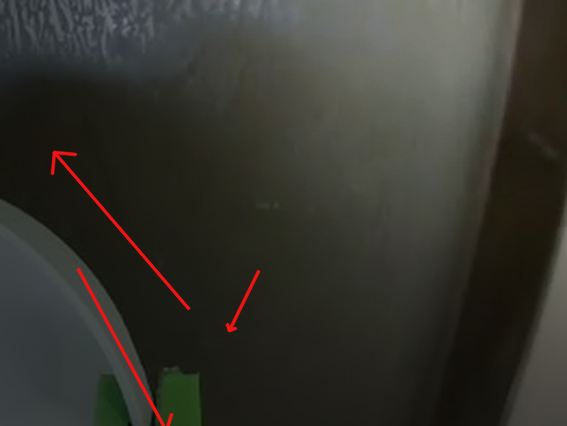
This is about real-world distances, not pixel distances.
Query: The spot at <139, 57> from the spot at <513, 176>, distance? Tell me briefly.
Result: Roughly 127 mm in a straight line.
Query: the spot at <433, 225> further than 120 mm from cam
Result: Yes.
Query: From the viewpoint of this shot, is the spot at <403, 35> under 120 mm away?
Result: No.
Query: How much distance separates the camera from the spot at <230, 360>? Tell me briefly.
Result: Maybe 268 mm.
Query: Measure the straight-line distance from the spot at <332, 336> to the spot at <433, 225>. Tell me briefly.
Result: Approximately 51 mm.
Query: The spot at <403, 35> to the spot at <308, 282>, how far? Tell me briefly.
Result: About 86 mm.
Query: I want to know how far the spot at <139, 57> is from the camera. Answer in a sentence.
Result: I'd say 231 mm.
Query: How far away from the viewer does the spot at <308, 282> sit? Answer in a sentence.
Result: I'd estimate 263 mm.
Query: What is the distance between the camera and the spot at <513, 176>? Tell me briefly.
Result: About 255 mm.
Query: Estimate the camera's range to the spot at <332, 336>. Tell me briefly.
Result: Around 271 mm.
